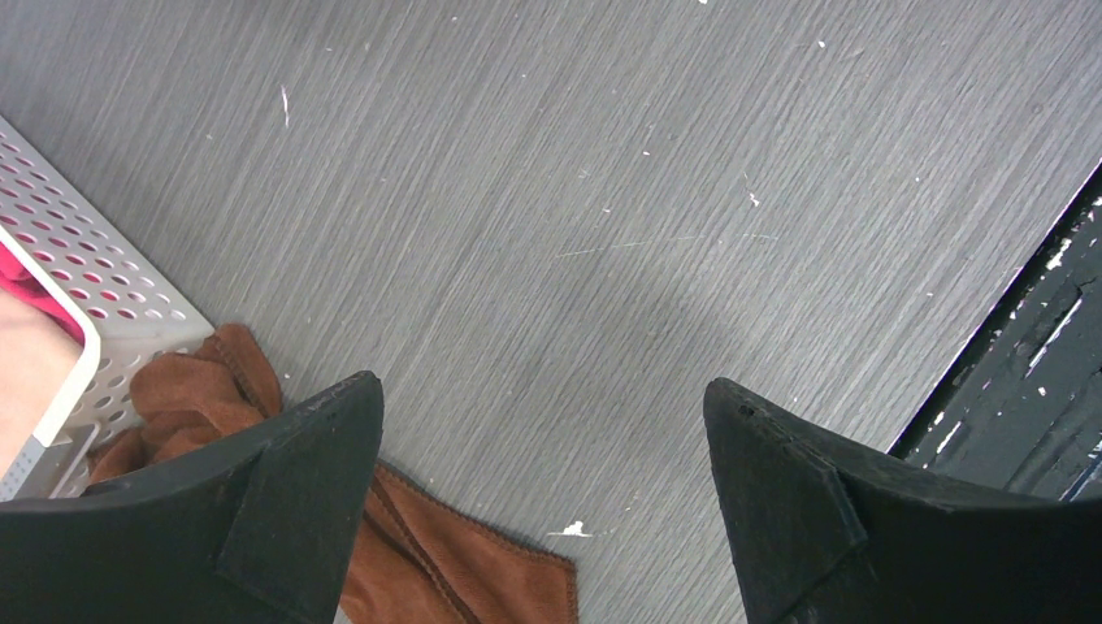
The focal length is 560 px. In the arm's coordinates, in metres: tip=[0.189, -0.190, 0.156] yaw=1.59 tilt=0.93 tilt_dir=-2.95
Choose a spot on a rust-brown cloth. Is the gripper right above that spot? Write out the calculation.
Rust-brown cloth: pixel (438, 571)
Spot straight below the gripper: (611, 359)
Offset right in the image ≈ -0.090 m
Offset up in the image ≈ -0.111 m
Image right, in the arm's axes = (cos(yaw), sin(yaw)) = (cos(1.59), sin(1.59)) = (-0.019, 1.000)
Image up, in the arm's axes = (-sin(yaw), cos(yaw)) = (-1.000, -0.019)
Move = offset right × image right + offset up × image up = -0.090 × (-0.019, 1.000) + (-0.111) × (-1.000, -0.019) = (0.113, -0.088) m
Goal = tip + move = (0.189, -0.190) + (0.113, -0.088) = (0.302, -0.278) m
Length of the move = √(0.113² + (-0.088)²) = 0.143 m
Lined up (within 0.02 m)? 0.143 ≥ 0.02, so no
